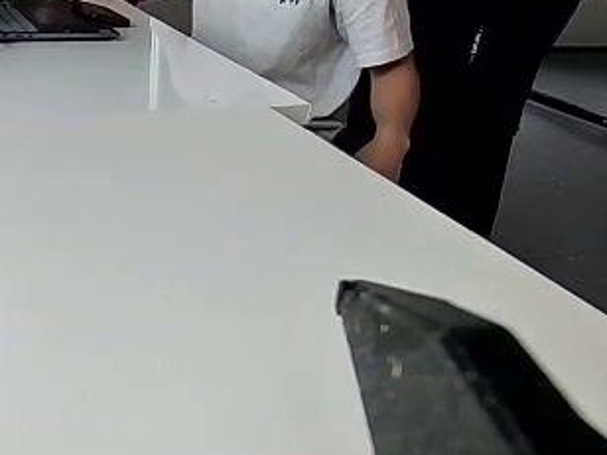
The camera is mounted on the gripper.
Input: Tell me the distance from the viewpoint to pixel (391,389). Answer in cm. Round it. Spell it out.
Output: nine centimetres
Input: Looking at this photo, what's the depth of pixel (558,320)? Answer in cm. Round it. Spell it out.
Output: thirty-three centimetres
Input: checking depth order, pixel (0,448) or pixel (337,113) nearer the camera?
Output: pixel (0,448)
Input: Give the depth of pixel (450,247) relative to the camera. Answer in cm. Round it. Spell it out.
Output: thirty-eight centimetres
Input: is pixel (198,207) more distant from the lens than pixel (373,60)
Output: no
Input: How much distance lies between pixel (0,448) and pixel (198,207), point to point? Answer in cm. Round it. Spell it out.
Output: twenty-one centimetres
